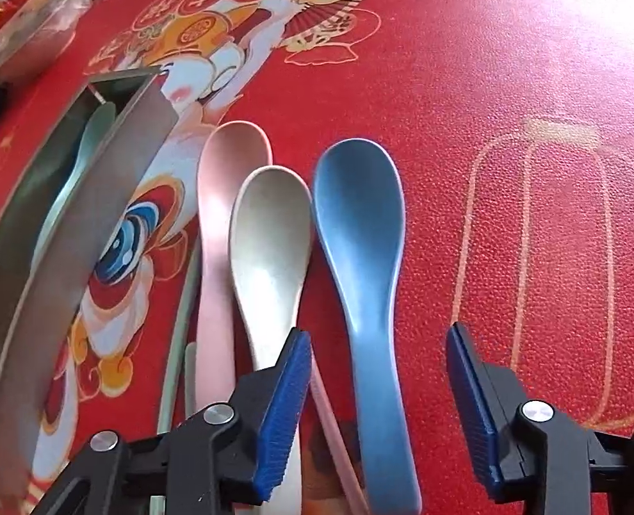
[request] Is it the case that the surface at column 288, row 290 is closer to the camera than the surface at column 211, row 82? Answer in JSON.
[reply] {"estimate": true}
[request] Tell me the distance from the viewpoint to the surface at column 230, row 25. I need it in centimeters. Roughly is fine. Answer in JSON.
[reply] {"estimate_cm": 28}
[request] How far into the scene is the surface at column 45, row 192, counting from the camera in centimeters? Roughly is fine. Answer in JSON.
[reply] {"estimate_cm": 23}
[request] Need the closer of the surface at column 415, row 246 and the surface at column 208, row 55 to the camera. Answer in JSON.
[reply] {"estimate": "surface at column 415, row 246"}
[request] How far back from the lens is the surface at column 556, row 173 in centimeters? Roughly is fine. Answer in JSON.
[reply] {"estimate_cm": 15}
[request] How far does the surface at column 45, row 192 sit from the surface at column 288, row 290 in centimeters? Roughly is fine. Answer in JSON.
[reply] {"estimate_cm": 21}
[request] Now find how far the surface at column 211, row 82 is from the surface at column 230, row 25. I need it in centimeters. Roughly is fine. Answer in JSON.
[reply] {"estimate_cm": 8}
